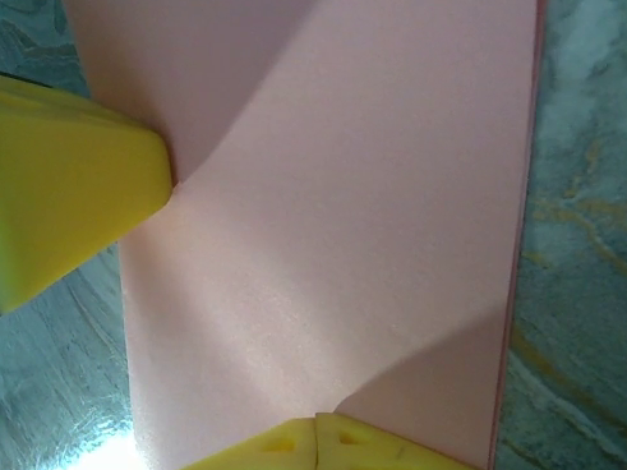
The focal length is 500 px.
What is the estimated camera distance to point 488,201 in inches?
2.47

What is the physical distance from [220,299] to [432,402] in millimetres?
50

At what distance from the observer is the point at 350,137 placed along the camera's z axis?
7.4 cm

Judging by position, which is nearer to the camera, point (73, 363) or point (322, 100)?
point (322, 100)

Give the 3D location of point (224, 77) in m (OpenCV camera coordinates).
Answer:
(-0.016, -0.028, 0.089)

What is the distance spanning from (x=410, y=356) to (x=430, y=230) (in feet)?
0.067

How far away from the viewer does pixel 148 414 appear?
141 mm

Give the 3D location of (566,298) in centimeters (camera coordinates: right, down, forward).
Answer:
(3.0, 0.8, 5.9)

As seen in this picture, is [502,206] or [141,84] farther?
[141,84]

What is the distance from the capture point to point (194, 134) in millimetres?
98

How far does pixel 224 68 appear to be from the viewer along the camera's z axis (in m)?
0.089

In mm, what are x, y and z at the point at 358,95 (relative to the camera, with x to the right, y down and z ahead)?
(6, -20, 72)

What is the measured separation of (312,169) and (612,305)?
0.046m

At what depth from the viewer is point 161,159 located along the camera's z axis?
4.01 inches

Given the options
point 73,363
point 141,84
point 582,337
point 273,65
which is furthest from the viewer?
point 73,363

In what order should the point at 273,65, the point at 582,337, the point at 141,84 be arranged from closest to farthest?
the point at 582,337
the point at 273,65
the point at 141,84

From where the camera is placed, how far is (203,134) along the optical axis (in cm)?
9.6

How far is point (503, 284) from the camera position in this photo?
0.064 m

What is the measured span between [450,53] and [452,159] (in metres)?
0.013

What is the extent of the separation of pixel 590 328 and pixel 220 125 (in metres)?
0.068

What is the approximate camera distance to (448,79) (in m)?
0.063

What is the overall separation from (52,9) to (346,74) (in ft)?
0.304

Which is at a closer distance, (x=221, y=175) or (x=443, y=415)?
(x=443, y=415)
